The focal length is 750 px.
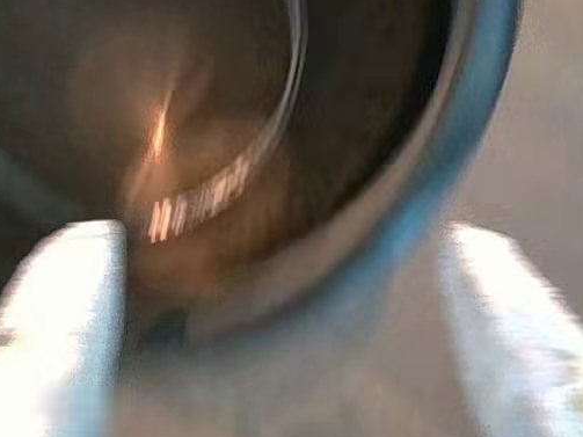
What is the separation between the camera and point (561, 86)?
21.75 inches

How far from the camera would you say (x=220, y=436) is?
54.6cm

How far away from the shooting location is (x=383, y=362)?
0.569 meters

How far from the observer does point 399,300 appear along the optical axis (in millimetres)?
562

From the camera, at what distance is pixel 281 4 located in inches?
20.69

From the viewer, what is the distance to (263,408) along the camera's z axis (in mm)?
551

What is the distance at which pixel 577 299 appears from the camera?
0.578 meters

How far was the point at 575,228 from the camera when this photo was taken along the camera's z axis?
1.880 ft

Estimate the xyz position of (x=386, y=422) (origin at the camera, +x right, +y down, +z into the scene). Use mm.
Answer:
(72, 159, 579)

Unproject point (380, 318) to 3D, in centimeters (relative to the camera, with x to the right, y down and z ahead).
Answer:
(6.5, 7.5, 56.2)

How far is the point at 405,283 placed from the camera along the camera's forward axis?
56.1 cm
